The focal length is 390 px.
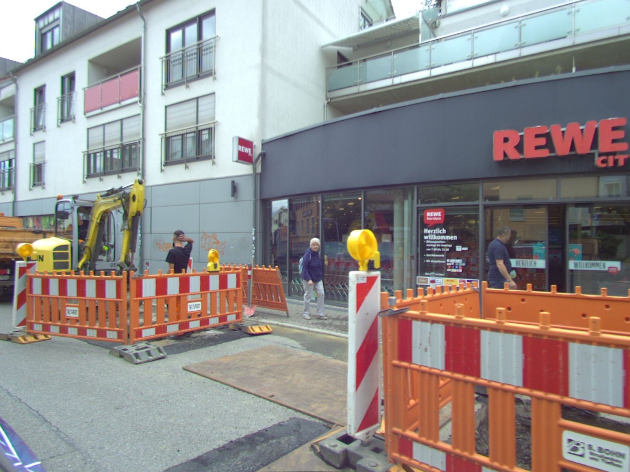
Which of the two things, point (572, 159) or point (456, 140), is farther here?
point (456, 140)

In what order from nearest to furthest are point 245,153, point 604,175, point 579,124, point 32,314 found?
1. point 579,124
2. point 604,175
3. point 32,314
4. point 245,153

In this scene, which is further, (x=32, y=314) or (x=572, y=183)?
(x=32, y=314)

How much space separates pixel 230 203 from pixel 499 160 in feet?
26.2

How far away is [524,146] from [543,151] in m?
0.32

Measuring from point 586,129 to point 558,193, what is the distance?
1.11 meters

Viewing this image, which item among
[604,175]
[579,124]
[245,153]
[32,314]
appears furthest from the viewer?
[245,153]

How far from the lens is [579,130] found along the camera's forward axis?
676 centimetres

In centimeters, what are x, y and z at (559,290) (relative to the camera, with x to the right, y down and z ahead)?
(235, 51, 380)

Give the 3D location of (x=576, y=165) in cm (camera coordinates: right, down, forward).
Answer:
(454, -119, 686)

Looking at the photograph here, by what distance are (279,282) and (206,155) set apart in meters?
7.01

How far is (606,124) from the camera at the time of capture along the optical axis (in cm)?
661

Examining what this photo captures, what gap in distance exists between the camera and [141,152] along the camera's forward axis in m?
15.2

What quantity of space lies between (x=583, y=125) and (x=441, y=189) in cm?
446

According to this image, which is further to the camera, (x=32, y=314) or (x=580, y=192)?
(x=32, y=314)

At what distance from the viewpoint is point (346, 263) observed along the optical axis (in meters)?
11.9

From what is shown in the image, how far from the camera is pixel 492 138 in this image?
7.41 m

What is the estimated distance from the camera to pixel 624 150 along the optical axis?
652cm

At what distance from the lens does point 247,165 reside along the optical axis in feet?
39.8

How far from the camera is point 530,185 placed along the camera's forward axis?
7.73 meters

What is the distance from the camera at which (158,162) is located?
14596mm

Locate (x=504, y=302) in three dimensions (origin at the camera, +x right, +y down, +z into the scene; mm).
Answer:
(3242, 1106, 6740)

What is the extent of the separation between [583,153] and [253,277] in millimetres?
6592
